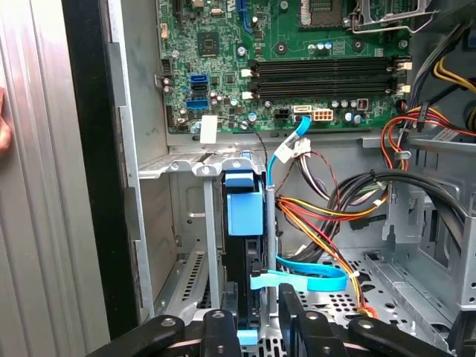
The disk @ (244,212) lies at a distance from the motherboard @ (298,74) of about 18 cm.
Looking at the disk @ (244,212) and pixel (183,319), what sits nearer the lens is the disk @ (244,212).
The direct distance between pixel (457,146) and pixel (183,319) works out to 24 cm.
